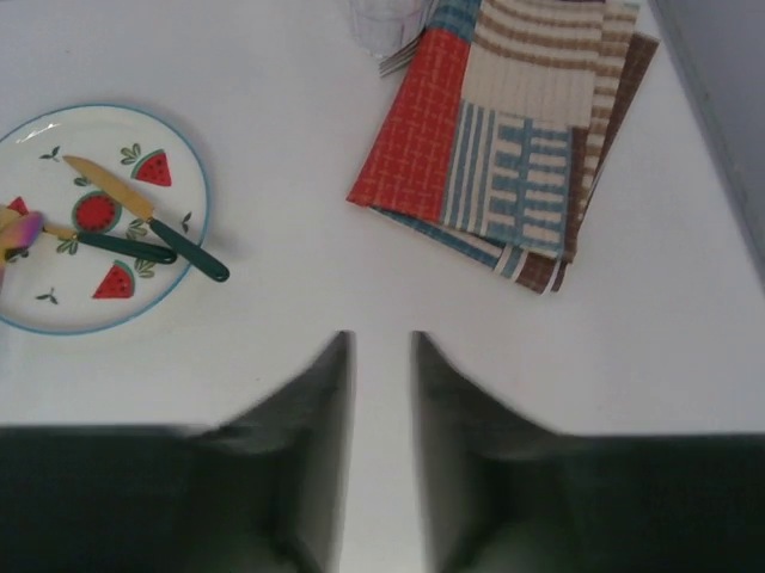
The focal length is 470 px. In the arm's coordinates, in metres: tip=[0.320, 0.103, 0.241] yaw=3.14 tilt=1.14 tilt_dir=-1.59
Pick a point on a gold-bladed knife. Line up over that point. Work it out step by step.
Gold-bladed knife: pixel (126, 196)
Where the gripper would land: (369, 378)
Offset right in the image ≈ -0.209 m
Offset up in the image ≈ 0.152 m
Image right, in the arm's axes = (cos(yaw), sin(yaw)) = (cos(3.14), sin(3.14)) = (-1.000, 0.002)
Image up, in the arm's axes = (-sin(yaw), cos(yaw)) = (-0.002, -1.000)
Move = offset right × image right + offset up × image up = -0.209 × (-1.000, 0.002) + 0.152 × (-0.002, -1.000) = (0.209, -0.152) m
Goal = tip + move = (0.320, 0.103) + (0.209, -0.152) = (0.529, -0.049) m
Length of the move = √(0.209² + (-0.152)²) = 0.258 m
Lined up before the move (within 0.02 m)? 0.258 ≥ 0.02, so no
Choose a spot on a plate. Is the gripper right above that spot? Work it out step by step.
Plate: pixel (69, 287)
Where the gripper would land: (369, 378)
Offset right in the image ≈ -0.247 m
Offset up in the image ≈ 0.073 m
Image right, in the arm's axes = (cos(yaw), sin(yaw)) = (cos(3.14), sin(3.14)) = (-1.000, 0.002)
Image up, in the arm's axes = (-sin(yaw), cos(yaw)) = (-0.002, -1.000)
Move = offset right × image right + offset up × image up = -0.247 × (-1.000, 0.002) + 0.073 × (-0.002, -1.000) = (0.247, -0.073) m
Goal = tip + move = (0.320, 0.103) + (0.247, -0.073) = (0.567, 0.030) m
Length of the move = √(0.247² + (-0.073)²) = 0.258 m
Lined up (within 0.02 m)? 0.258 ≥ 0.02, so no
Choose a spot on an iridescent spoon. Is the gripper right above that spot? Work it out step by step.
Iridescent spoon: pixel (22, 232)
Where the gripper would land: (369, 378)
Offset right in the image ≈ -0.285 m
Offset up in the image ≈ 0.116 m
Image right, in the arm's axes = (cos(yaw), sin(yaw)) = (cos(3.14), sin(3.14)) = (-1.000, 0.002)
Image up, in the arm's axes = (-sin(yaw), cos(yaw)) = (-0.002, -1.000)
Move = offset right × image right + offset up × image up = -0.285 × (-1.000, 0.002) + 0.116 × (-0.002, -1.000) = (0.285, -0.117) m
Goal = tip + move = (0.320, 0.103) + (0.285, -0.117) = (0.605, -0.014) m
Length of the move = √(0.285² + (-0.117)²) = 0.308 m
Lined up (within 0.02 m)? 0.308 ≥ 0.02, so no
